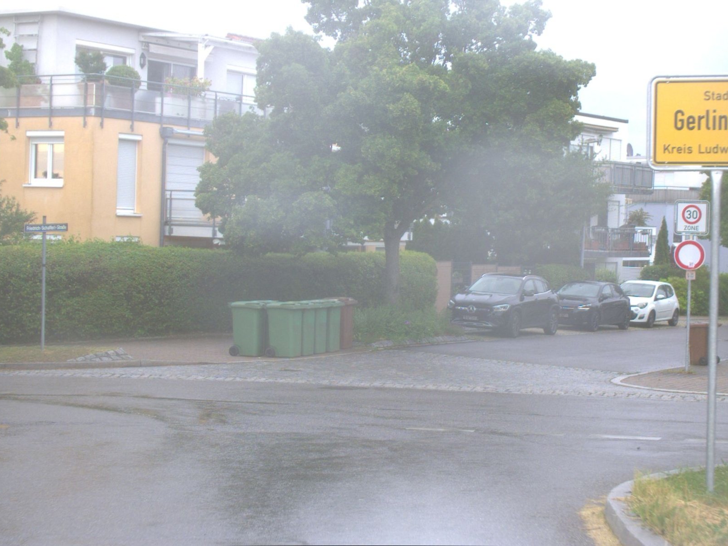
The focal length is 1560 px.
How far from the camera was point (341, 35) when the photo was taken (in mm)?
37255

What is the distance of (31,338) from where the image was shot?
114 feet

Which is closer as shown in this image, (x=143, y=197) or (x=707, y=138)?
(x=707, y=138)

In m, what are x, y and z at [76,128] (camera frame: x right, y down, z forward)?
(-7.61, -3.81, 41.12)

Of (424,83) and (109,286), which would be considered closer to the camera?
(424,83)

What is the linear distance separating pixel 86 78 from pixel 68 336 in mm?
11588

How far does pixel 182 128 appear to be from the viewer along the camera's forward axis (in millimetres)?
43137

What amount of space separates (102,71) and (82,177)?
2.83m

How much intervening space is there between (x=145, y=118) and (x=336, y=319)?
12708mm

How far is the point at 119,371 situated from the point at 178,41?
20168mm

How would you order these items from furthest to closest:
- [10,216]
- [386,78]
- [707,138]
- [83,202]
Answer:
[83,202], [10,216], [386,78], [707,138]

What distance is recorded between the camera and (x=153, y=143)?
42.1m

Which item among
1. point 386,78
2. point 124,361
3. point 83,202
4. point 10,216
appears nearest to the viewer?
point 124,361

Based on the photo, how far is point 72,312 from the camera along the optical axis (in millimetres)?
34470

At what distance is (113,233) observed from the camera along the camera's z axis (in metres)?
40.9

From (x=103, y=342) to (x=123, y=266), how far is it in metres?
1.77

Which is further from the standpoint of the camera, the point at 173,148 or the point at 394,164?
the point at 173,148

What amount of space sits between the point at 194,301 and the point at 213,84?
38.9 ft

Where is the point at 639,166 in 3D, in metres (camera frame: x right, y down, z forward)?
(1.94, -0.74, 10.98)

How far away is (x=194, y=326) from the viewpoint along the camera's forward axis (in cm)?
3522

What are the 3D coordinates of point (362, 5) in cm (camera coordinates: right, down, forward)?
(-3, -621, 3634)

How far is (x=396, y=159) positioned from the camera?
1257 inches

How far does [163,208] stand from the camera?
42483mm
